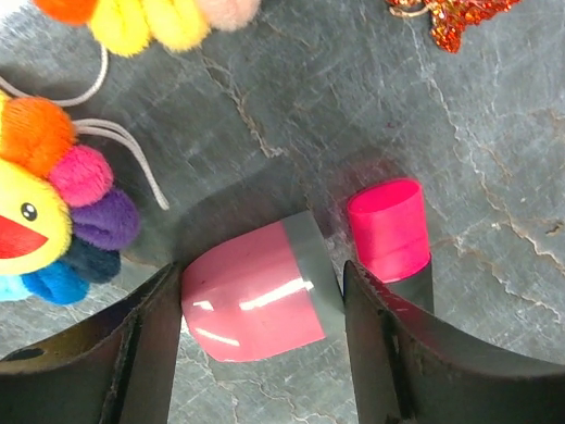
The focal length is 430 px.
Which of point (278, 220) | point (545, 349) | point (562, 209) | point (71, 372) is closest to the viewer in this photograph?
point (71, 372)

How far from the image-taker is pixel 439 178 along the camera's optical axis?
0.158 metres

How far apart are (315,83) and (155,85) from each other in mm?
47

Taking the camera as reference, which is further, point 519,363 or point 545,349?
point 545,349

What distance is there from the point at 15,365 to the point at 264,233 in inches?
3.38

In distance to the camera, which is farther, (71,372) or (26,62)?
(26,62)

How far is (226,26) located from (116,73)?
0.113ft

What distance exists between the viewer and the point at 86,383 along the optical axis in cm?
6.6

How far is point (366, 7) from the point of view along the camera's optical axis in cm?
12.3

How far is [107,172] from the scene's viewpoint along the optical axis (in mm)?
110

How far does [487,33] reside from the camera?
0.136m

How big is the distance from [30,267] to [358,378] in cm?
9.7

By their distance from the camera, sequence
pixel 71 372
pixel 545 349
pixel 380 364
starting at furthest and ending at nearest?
pixel 545 349, pixel 380 364, pixel 71 372

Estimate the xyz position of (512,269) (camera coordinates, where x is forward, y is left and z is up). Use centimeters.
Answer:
(19.2, -10.2, -2.6)

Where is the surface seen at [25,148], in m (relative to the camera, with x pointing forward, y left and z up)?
(0.100, 0.062, 0.015)

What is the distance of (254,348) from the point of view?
141 millimetres

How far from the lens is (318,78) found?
12.9 centimetres

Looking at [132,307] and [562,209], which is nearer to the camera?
[132,307]

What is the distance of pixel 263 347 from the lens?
0.142 metres

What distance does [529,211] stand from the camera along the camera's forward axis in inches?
6.98

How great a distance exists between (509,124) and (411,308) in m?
0.091

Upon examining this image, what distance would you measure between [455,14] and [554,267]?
0.135m

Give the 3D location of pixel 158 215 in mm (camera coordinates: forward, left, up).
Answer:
(137, 40, -1)
